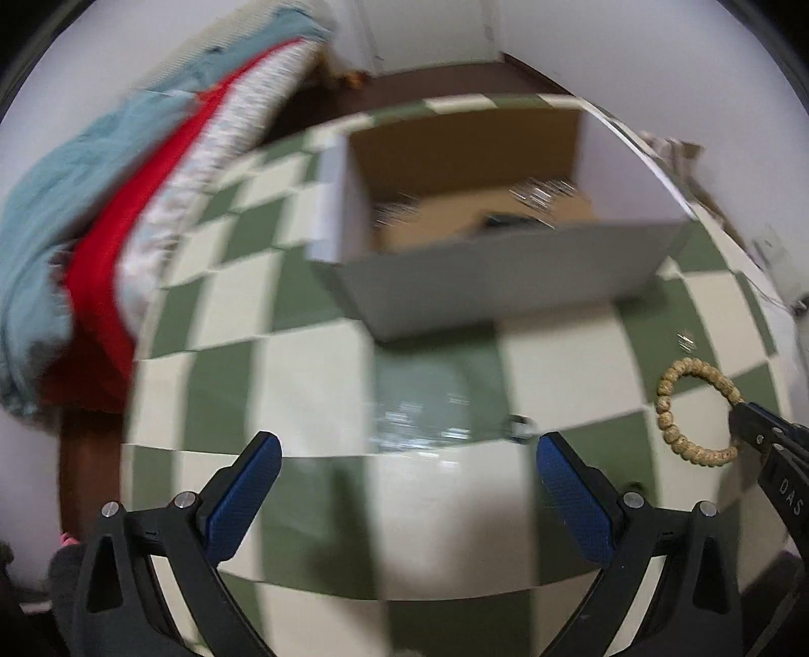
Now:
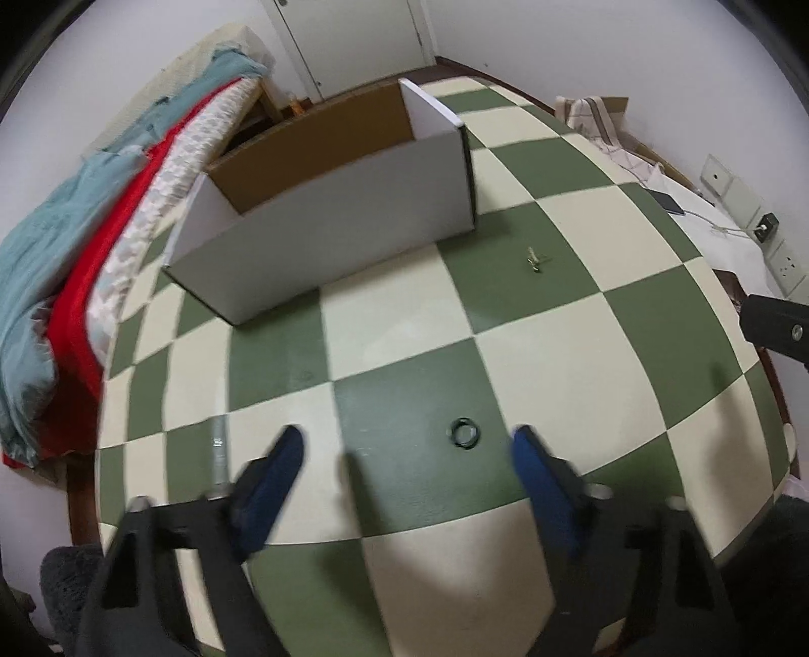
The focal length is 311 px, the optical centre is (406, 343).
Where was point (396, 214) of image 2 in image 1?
[606, 272]
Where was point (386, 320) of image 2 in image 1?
[575, 377]
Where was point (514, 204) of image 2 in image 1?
[666, 276]
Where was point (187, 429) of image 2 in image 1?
[296, 461]
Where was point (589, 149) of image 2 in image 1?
[710, 226]
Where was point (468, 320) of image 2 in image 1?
[646, 390]
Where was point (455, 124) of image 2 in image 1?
[687, 213]
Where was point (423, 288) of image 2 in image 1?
[606, 349]
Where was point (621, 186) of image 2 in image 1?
[735, 274]
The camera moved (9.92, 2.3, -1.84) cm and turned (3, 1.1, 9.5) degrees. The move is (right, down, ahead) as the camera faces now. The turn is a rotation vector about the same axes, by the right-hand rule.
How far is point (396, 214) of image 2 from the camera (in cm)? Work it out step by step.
Match in image 1: (606, 272)
Lens distortion: too large to triangulate
Estimated depth ≈ 15.5 cm
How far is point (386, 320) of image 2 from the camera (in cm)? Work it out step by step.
Match in image 1: (575, 377)
Lens distortion: too large to triangulate
Estimated depth ≈ 16.5 cm
